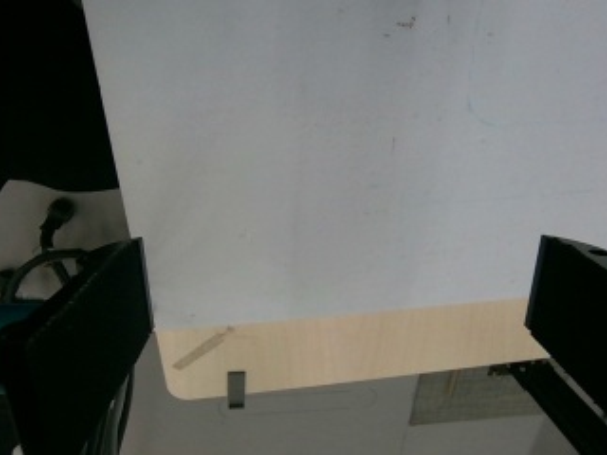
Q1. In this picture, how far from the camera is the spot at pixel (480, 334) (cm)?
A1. 50.0 centimeters

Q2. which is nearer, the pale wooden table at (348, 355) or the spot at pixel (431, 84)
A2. the spot at pixel (431, 84)

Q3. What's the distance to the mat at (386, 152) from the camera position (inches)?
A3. 14.3 inches

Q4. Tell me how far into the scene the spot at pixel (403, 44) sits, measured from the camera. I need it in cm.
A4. 32.8 centimeters

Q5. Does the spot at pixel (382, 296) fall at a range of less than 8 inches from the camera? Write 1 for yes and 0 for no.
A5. 0

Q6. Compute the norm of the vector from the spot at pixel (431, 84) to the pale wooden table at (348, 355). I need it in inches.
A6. 12.1 inches

